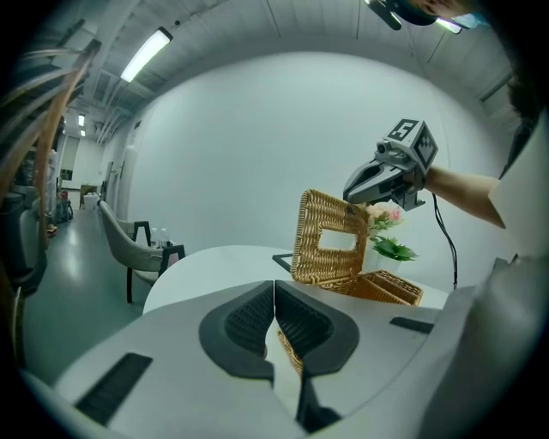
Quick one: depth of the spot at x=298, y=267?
The estimated depth of the spot at x=298, y=267 from the camera is 169mm.
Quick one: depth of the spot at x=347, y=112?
The estimated depth of the spot at x=347, y=112 from the camera is 536mm.
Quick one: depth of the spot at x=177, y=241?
The estimated depth of the spot at x=177, y=241 from the camera is 877mm.
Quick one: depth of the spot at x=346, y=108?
The estimated depth of the spot at x=346, y=108 from the camera is 536mm.
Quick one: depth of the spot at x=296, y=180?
The estimated depth of the spot at x=296, y=180 from the camera is 625mm.
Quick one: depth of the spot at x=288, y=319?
The estimated depth of the spot at x=288, y=319 from the camera is 80mm.
